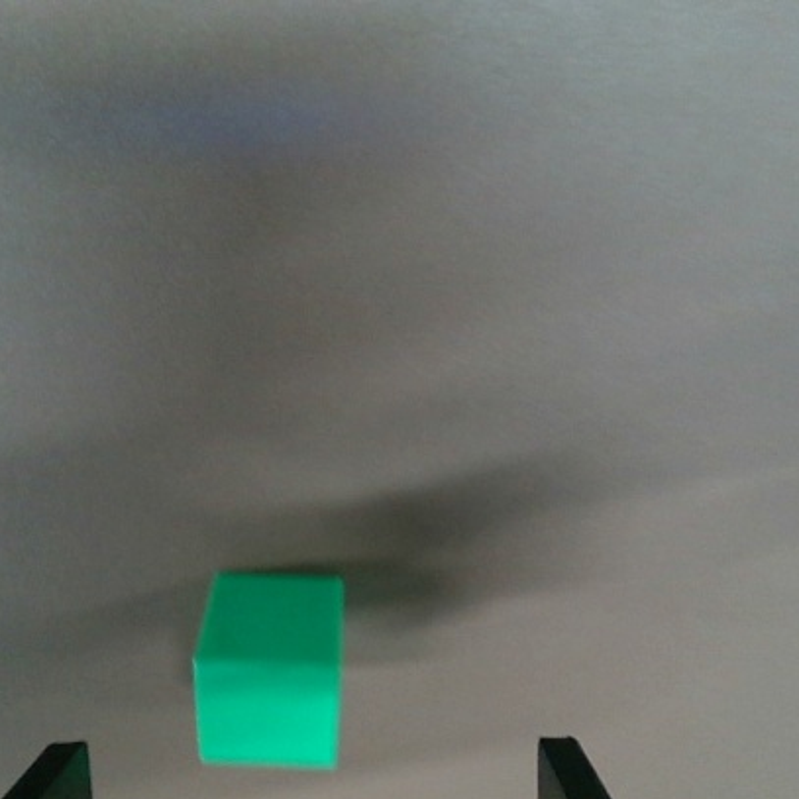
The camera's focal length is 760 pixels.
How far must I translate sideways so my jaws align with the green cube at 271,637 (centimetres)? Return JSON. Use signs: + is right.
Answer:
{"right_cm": -1.3}
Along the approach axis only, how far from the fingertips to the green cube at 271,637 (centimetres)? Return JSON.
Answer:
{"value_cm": 3.5}
